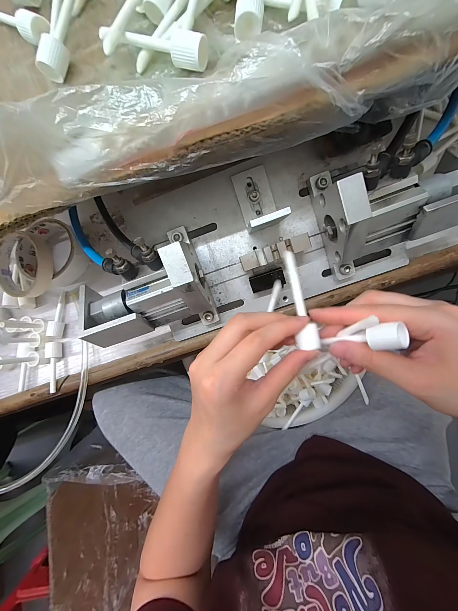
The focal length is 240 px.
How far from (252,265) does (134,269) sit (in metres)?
0.11

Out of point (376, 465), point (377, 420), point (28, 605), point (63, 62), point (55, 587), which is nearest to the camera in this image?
point (63, 62)

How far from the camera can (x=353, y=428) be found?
386 millimetres

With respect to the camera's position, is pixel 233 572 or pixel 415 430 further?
pixel 415 430

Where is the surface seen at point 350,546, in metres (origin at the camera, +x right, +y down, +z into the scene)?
(0.104, 0.207, 0.209)

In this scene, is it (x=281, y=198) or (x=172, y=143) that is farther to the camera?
(x=281, y=198)

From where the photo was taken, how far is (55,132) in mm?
140

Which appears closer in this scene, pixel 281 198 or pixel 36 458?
pixel 281 198

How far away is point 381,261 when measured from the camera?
0.27 metres

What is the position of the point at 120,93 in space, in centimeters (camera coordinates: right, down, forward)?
(-6.1, -11.9, 13.6)

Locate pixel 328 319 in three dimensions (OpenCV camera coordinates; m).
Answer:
(0.079, 0.011, 0.194)

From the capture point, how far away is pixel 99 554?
0.65 meters

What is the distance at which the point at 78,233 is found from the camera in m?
0.25

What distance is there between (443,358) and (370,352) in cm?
4.1

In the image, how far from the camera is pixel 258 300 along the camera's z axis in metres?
0.28

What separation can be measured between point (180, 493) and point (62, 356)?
0.24 m

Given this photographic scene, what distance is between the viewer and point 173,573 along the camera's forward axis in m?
0.24

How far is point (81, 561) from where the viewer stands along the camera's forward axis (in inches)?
23.71

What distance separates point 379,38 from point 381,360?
189 millimetres

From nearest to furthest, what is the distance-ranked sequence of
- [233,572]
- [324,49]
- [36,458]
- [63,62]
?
1. [324,49]
2. [63,62]
3. [233,572]
4. [36,458]

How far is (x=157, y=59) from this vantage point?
6.90 inches

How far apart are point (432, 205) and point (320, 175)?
9.9 cm

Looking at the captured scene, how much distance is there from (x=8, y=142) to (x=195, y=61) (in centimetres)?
12.6
